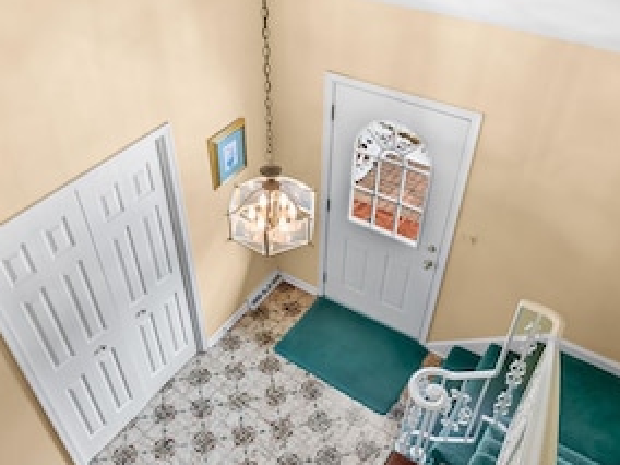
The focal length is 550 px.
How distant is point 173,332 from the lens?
13.0ft

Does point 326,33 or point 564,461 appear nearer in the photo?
point 564,461

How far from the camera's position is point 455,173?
3.58m

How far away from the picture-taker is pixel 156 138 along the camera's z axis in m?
3.15

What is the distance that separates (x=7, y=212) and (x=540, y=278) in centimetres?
309

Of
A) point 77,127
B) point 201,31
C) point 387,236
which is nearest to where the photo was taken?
point 77,127

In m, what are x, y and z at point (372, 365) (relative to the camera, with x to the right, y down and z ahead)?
(0.47, 1.05, 4.33)

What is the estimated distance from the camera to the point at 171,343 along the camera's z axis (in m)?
3.97

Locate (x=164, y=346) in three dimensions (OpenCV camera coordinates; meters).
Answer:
(-1.06, 0.83, 3.92)

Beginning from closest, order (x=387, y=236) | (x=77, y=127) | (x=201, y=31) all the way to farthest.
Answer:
(x=77, y=127) → (x=201, y=31) → (x=387, y=236)

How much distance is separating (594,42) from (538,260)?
52.9 inches

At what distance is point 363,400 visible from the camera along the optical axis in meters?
4.06

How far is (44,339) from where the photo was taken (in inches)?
114

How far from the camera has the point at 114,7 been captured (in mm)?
2633

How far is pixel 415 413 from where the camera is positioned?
3052 millimetres

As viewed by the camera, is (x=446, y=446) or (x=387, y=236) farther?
(x=387, y=236)

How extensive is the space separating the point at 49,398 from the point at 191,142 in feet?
5.61

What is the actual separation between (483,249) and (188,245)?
77.6 inches

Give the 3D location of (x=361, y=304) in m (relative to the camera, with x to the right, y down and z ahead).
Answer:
(0.41, 0.61, 4.66)

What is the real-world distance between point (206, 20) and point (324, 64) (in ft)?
2.73

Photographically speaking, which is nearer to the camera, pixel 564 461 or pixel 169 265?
pixel 564 461

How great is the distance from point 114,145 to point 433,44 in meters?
1.86

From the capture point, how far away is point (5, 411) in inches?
110
